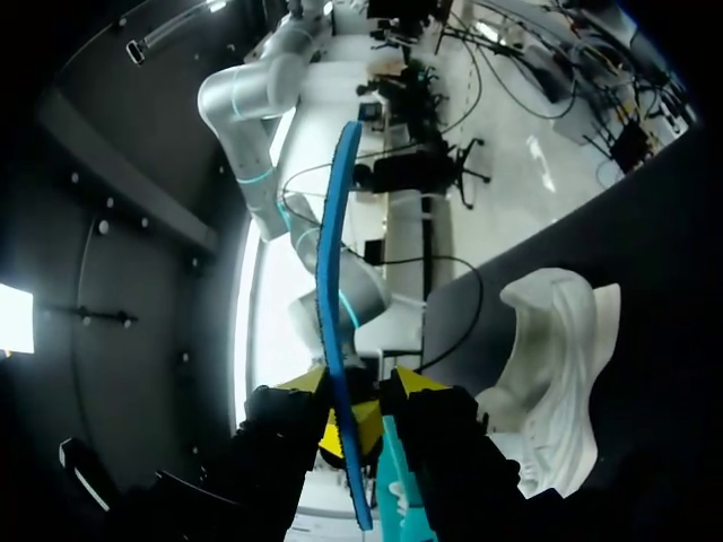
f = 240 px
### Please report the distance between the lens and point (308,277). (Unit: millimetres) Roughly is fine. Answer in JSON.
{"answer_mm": 3154}

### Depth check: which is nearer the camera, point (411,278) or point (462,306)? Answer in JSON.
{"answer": "point (462,306)"}

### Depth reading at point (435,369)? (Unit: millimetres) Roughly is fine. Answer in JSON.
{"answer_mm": 666}

